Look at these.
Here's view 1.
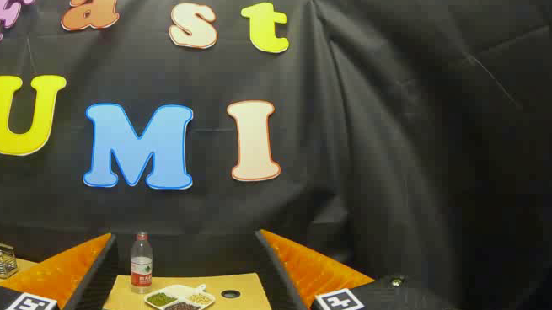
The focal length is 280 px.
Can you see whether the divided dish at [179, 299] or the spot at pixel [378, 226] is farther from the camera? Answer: The spot at pixel [378, 226].
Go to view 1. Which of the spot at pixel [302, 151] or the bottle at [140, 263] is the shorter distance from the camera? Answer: The bottle at [140, 263].
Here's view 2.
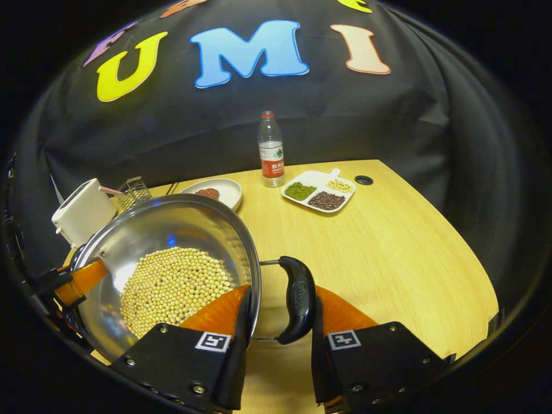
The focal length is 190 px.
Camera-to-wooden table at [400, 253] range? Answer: 0.270 meters.
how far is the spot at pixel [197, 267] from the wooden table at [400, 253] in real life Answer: 0.326 meters.
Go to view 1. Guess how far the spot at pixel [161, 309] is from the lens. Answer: 0.540 meters.
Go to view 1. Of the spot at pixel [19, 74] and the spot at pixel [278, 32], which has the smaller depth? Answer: The spot at pixel [19, 74].
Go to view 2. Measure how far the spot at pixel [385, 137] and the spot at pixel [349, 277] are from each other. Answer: 0.546 meters.
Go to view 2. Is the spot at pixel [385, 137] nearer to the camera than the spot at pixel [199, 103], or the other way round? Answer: The spot at pixel [199, 103].
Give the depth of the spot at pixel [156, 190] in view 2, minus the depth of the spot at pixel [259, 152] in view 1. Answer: -0.323 meters.
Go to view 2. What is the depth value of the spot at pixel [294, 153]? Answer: 0.575 meters.
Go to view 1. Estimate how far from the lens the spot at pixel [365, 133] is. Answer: 0.861 meters.
